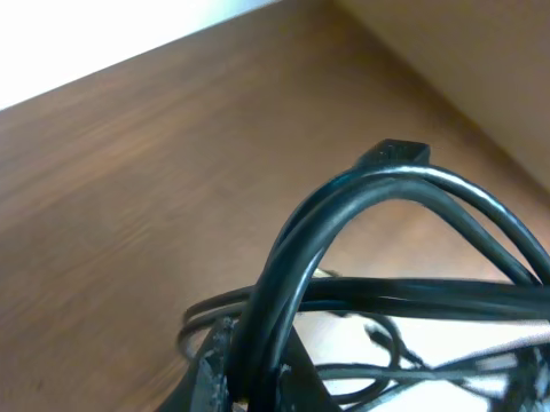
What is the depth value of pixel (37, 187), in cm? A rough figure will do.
43 centimeters from the camera.
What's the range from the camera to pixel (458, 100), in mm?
Pixel (458, 100) sits about 801 millimeters away.
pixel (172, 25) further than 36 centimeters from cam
Yep.
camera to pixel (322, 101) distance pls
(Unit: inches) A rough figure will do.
Close to 27 inches.
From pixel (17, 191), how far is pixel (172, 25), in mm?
346 millimeters or so.
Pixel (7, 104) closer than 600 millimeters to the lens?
Yep.
